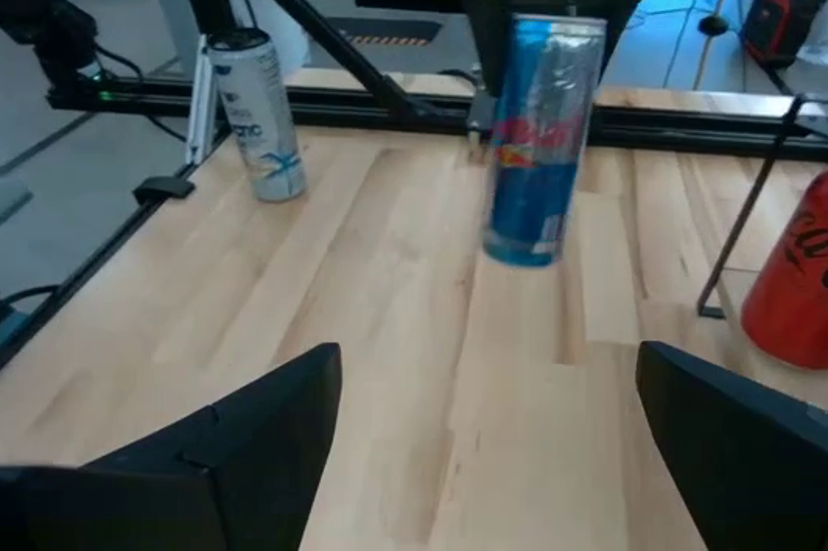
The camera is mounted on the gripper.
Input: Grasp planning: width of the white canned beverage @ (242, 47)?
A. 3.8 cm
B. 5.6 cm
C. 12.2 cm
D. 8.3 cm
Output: B.
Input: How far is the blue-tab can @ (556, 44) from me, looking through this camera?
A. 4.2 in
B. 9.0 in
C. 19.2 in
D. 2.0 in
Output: B.
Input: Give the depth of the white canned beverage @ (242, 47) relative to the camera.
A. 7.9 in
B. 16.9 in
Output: B.
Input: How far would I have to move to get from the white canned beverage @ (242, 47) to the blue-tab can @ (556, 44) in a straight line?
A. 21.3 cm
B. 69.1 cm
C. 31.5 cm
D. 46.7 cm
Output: C.
